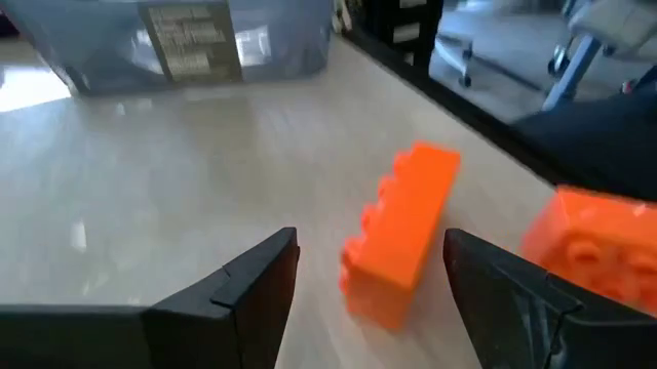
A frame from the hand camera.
The physical width of the orange block located at (x=384, y=255) comes out to 0.022 m.
Lengthwise, the orange block located at (x=384, y=255) comes in at around 0.064 m.
